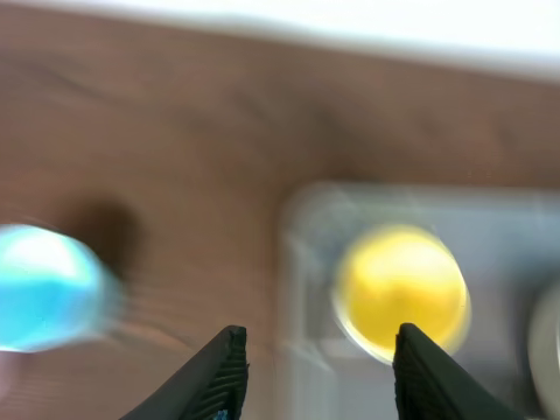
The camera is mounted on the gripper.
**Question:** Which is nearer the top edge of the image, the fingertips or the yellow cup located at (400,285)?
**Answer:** The yellow cup located at (400,285) is closer to the top edge than the fingertips.

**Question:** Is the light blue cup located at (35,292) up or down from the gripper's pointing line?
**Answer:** It's down in the gripper's frame.

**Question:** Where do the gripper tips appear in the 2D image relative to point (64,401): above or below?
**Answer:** In the 2D image, the gripper tips are above point (64,401).

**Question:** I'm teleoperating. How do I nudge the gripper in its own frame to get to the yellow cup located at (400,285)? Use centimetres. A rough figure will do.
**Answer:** Move 5 cm right, 6 cm down and 11 cm forward.

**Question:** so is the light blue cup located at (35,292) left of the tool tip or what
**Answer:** yes

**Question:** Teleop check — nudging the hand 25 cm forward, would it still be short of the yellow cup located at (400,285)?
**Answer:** no

